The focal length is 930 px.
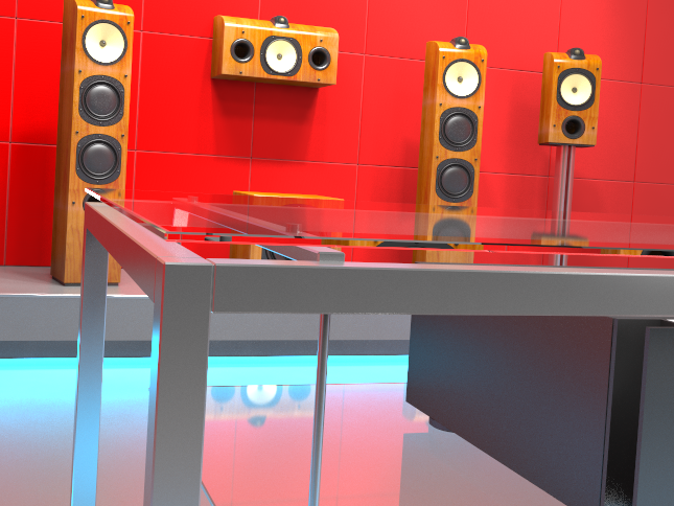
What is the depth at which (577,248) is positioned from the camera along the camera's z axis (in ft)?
1.73

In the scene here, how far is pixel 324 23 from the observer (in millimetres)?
4089

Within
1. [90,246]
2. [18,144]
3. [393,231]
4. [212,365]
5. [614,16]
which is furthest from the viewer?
[614,16]

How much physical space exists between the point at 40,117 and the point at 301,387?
9.91ft

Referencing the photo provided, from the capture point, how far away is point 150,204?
0.70m

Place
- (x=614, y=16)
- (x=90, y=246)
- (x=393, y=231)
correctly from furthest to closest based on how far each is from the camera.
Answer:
(x=614, y=16), (x=90, y=246), (x=393, y=231)

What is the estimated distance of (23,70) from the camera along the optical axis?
3700 mm

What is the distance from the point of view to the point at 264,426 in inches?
34.7

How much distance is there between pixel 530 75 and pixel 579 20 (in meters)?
0.39

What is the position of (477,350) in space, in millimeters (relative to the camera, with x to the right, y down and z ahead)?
(120, 84, 802)

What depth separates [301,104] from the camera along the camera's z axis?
409 cm

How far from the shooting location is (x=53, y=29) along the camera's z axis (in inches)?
146

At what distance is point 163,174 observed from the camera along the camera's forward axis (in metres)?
3.93

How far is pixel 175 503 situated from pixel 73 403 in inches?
93.4

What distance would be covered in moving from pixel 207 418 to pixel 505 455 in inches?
11.6

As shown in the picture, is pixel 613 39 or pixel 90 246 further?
pixel 613 39

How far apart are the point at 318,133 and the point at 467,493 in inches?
137

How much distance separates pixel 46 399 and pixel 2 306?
455mm

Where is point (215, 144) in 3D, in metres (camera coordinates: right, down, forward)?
(-0.52, -0.47, 3.99)

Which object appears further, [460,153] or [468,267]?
[460,153]

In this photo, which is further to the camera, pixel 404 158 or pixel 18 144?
pixel 404 158

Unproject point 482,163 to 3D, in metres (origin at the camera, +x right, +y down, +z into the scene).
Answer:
(0.69, -0.43, 4.42)

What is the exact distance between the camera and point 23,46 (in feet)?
12.1
